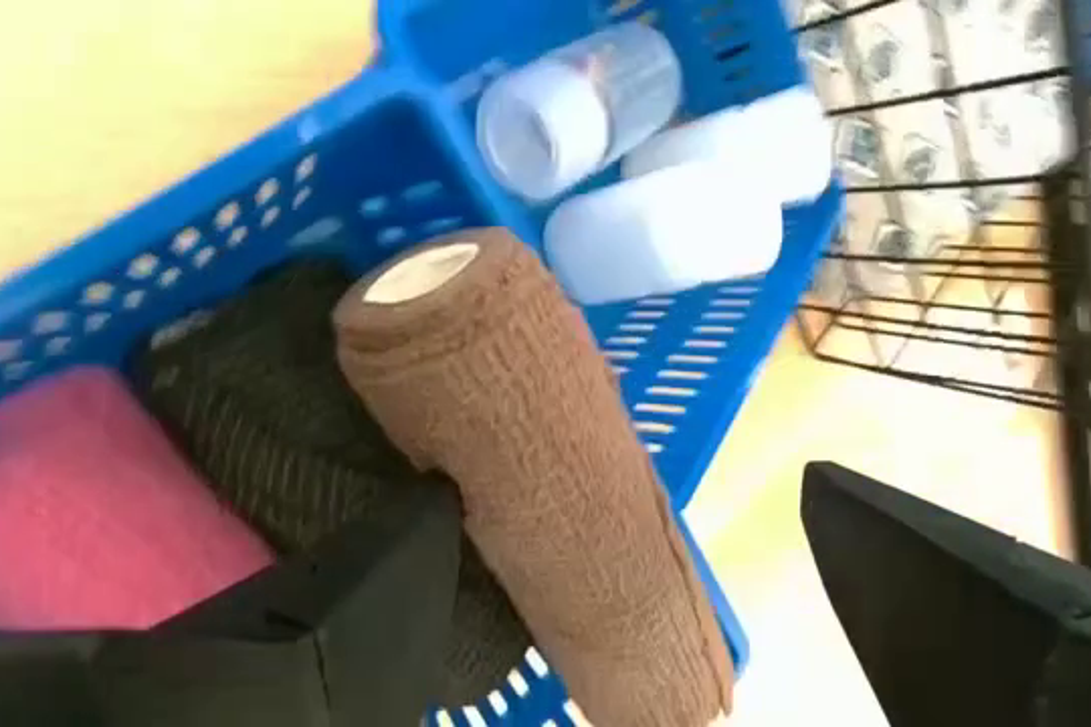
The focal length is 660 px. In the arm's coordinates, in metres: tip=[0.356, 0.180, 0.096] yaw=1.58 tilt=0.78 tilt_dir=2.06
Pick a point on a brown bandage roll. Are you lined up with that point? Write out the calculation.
Brown bandage roll: pixel (530, 485)
Spot straight below the gripper: (634, 483)
Error right in the image ≈ -0.019 m
Error up in the image ≈ 0.001 m
Image right, in the arm's axes = (cos(yaw), sin(yaw)) = (cos(1.58), sin(1.58)) = (-0.009, 1.000)
Image up, in the arm's axes = (-sin(yaw), cos(yaw)) = (-1.000, -0.009)
Move = error right × image right + error up × image up = -0.019 × (-0.009, 1.000) + 0.001 × (-1.000, -0.009) = (-0.001, -0.019) m
New position = tip + move = (0.356, 0.180) + (-0.001, -0.019) = (0.355, 0.161) m
Length of the move = √((-0.001)² + (-0.019)²) = 0.019 m
Lined up (within 0.02 m)? 0.019 < 0.02, so yes
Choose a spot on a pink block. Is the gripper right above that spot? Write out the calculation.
Pink block: pixel (65, 513)
Spot straight below the gripper: (634, 483)
Error right in the image ≈ -0.072 m
Error up in the image ≈ -0.010 m
Image right, in the arm's axes = (cos(yaw), sin(yaw)) = (cos(1.58), sin(1.58)) = (-0.009, 1.000)
Image up, in the arm's axes = (-sin(yaw), cos(yaw)) = (-1.000, -0.009)
Move = error right × image right + error up × image up = -0.072 × (-0.009, 1.000) + (-0.010) × (-1.000, -0.009) = (0.011, -0.072) m
New position = tip + move = (0.356, 0.180) + (0.011, -0.072) = (0.367, 0.108) m
Length of the move = √(0.011² + (-0.072)²) = 0.073 m
Lined up (within 0.02 m)? 0.073 ≥ 0.02, so no
